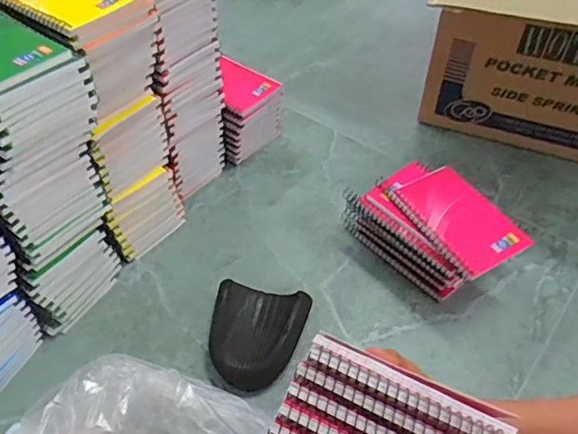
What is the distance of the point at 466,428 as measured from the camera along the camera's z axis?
308 millimetres

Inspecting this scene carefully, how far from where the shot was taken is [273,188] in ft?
2.340

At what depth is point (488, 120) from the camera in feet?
2.475

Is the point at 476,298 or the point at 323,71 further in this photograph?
the point at 323,71

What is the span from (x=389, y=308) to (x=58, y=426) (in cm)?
35.6

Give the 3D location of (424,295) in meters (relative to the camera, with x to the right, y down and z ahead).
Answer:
(0.152, 0.089, 0.591)

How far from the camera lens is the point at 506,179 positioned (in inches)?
28.81

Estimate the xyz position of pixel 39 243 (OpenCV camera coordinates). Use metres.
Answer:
(-0.230, 0.024, 0.484)

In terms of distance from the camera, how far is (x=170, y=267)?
61.6 cm

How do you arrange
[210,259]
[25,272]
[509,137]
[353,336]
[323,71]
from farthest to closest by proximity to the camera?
1. [323,71]
2. [509,137]
3. [210,259]
4. [353,336]
5. [25,272]

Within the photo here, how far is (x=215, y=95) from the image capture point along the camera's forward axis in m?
0.637

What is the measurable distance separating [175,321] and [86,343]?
0.093 m

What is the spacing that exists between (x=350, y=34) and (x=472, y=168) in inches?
15.89

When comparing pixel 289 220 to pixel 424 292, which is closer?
pixel 424 292

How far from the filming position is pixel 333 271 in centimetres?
61.5

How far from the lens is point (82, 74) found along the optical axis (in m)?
0.422

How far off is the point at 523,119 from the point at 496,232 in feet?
0.886

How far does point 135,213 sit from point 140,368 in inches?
8.60

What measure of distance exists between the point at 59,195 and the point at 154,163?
5.21 inches

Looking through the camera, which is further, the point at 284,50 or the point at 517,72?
the point at 284,50

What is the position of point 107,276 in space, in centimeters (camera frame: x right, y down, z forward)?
(-20.4, 6.7, 59.0)

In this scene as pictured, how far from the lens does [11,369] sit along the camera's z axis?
52.4 cm

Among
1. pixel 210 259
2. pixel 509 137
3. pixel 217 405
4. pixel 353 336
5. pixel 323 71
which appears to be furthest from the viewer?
pixel 323 71
